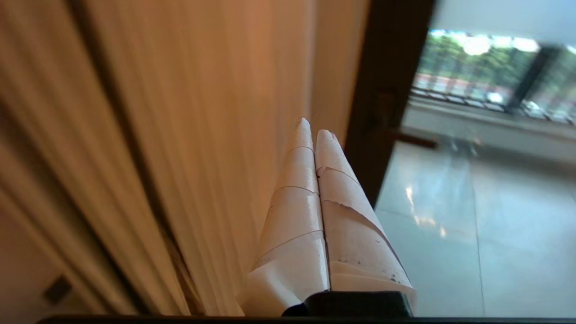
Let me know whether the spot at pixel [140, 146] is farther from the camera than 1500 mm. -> nope
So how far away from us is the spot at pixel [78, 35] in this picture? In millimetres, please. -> ~434 mm
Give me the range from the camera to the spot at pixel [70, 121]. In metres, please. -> ~0.510 m
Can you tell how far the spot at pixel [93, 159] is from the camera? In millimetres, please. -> ~579 mm
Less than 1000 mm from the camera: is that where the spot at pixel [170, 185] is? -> yep
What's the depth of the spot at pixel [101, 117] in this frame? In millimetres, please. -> ~523 mm
